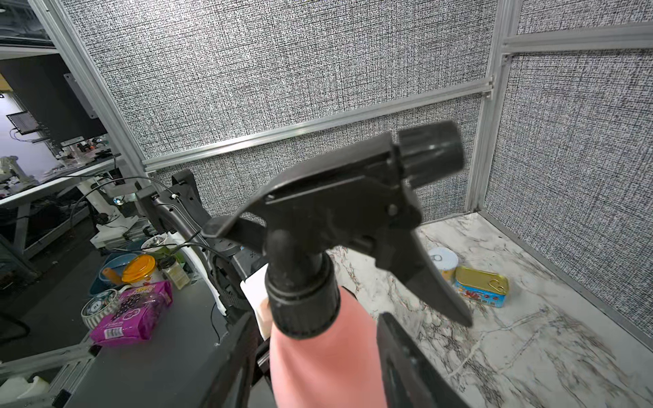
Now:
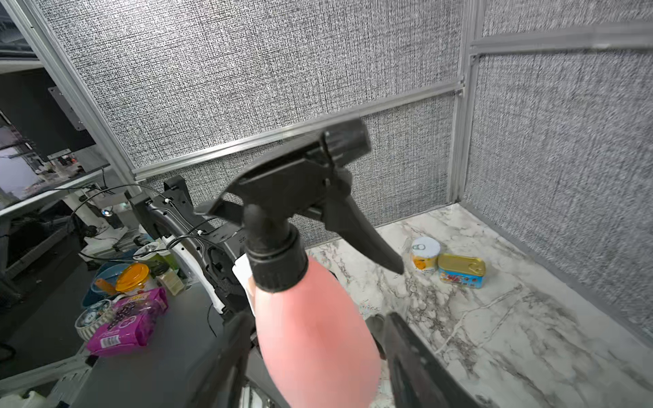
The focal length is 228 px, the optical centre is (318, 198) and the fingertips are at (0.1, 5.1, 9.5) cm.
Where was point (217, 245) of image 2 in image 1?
[224, 257]
